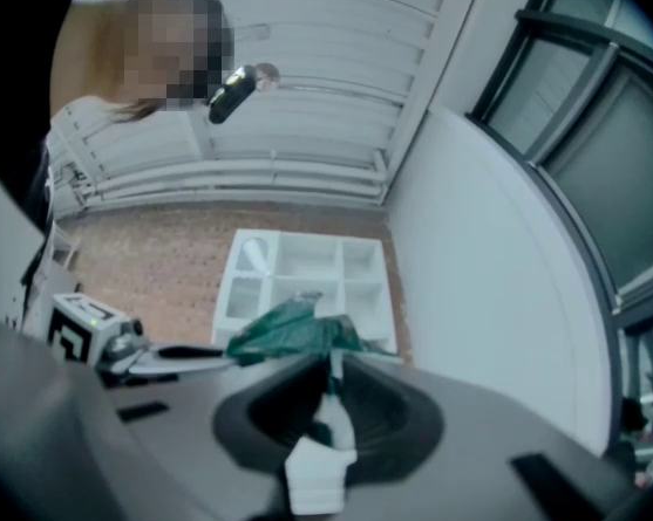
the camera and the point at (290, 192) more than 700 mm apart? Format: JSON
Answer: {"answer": true}
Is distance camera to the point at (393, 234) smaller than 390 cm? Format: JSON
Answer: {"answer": true}
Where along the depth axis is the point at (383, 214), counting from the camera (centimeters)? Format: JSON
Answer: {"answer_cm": 183}
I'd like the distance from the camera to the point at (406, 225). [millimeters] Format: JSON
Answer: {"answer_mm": 1451}
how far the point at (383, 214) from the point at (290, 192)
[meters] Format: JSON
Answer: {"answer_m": 1.00}
